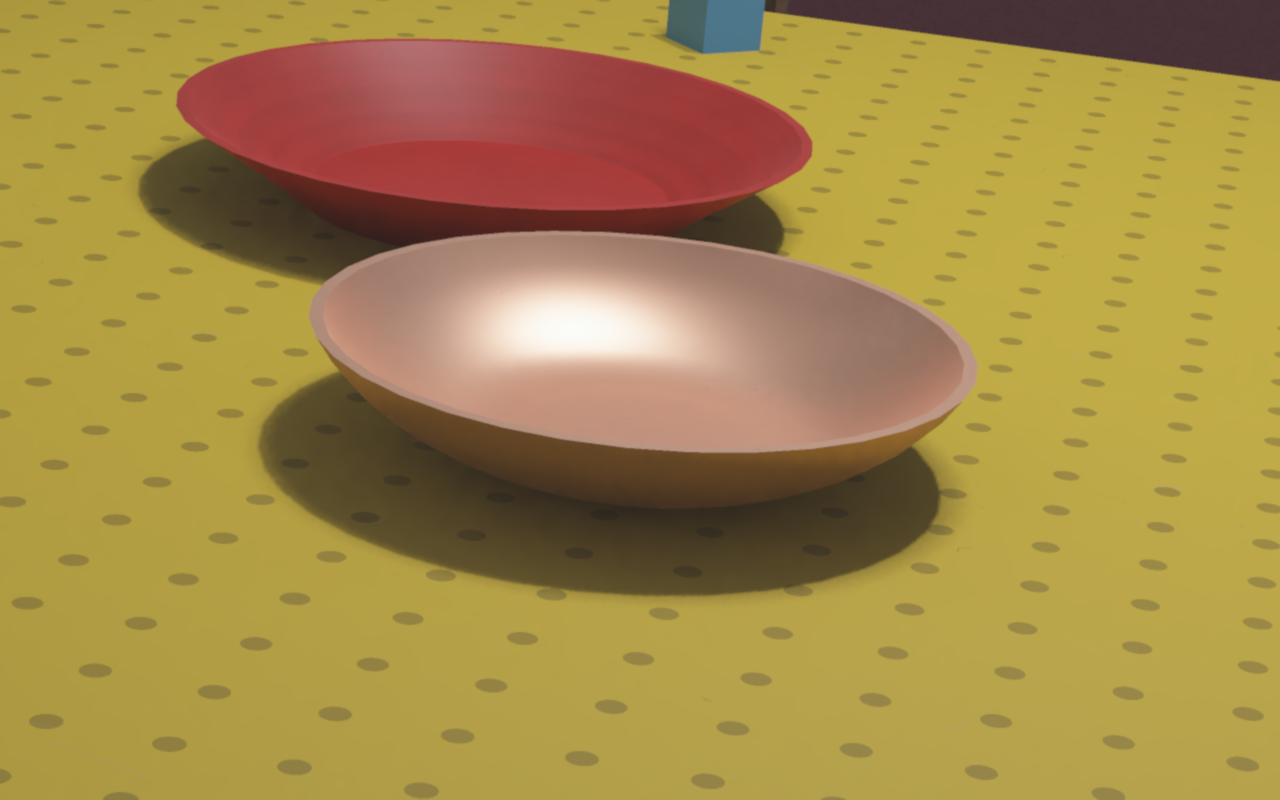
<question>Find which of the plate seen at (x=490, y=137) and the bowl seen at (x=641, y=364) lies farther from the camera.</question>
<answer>plate</answer>
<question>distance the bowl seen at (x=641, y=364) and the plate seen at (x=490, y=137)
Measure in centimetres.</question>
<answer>19.7</answer>
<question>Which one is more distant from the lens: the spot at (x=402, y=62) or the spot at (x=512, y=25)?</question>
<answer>spot at (x=512, y=25)</answer>
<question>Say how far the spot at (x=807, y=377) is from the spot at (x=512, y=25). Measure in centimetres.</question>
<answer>37.6</answer>
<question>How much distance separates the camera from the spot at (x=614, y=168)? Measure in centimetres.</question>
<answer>91.2</answer>
